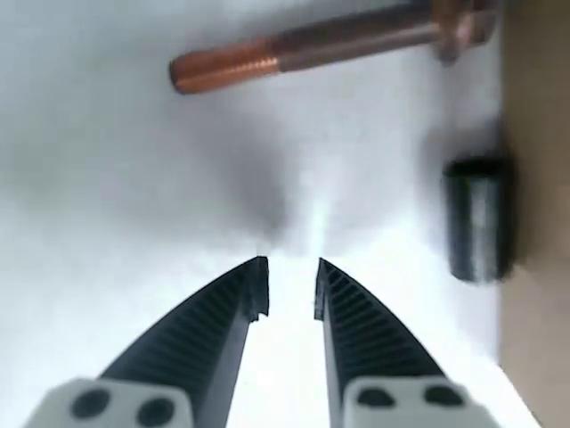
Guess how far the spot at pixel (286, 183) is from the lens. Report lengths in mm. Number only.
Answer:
119
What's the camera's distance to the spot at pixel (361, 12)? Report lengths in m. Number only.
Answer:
0.098
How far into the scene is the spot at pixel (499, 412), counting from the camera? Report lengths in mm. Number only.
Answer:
161
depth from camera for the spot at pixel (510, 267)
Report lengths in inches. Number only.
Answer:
4.9
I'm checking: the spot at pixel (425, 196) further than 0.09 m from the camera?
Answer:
yes
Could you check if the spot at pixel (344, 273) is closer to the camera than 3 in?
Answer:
no
